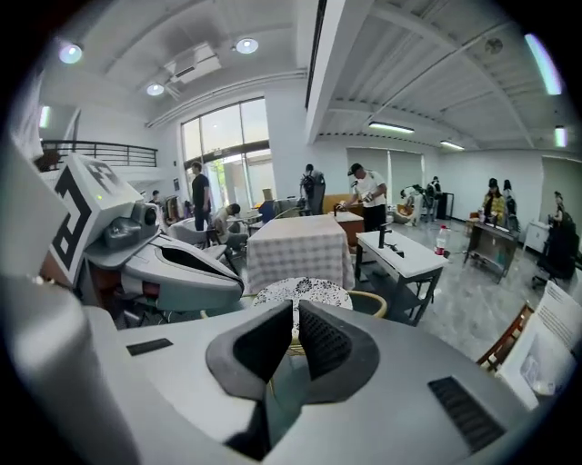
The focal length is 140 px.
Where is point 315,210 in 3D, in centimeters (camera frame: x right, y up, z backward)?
(34.7, 35.4, -217.2)

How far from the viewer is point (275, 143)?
379.1cm

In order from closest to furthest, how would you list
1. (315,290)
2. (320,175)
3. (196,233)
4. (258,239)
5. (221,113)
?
1. (315,290)
2. (258,239)
3. (196,233)
4. (320,175)
5. (221,113)

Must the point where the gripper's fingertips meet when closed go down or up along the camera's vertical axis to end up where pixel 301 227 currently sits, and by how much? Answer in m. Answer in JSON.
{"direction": "up", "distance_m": 0.088}

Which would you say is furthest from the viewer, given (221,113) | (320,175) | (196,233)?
(221,113)

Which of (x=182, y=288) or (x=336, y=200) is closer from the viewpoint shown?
(x=182, y=288)

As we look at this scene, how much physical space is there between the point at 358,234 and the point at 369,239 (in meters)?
0.16

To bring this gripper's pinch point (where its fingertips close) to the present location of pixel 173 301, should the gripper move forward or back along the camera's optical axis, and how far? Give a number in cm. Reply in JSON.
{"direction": "back", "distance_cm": 3.2}

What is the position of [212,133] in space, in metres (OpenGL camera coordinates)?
(-2.868, 3.518, -3.816)

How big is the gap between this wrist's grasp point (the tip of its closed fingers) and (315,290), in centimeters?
59.0

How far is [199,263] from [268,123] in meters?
4.93

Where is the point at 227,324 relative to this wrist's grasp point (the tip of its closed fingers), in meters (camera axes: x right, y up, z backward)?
(-0.027, 0.005, 0.048)

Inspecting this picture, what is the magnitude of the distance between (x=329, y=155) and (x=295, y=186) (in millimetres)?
1478

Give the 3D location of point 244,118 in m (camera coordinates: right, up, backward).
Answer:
(-1.664, 3.849, -3.708)

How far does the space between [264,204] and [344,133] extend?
11.535ft

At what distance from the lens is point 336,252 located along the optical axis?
81.8 cm

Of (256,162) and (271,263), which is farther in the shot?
(256,162)

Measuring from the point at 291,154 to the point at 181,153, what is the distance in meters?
4.13

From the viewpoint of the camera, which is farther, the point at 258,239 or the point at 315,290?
the point at 258,239

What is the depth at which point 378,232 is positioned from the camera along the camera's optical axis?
1235 millimetres

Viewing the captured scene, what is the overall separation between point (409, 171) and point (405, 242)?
4845mm

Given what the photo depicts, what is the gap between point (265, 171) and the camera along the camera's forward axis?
4370 mm

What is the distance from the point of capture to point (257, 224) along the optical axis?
2.45 meters

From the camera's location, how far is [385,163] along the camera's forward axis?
3919mm

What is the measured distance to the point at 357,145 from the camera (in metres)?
3.76

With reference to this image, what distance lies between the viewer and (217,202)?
14.934 feet

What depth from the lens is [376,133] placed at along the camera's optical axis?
133.56 inches
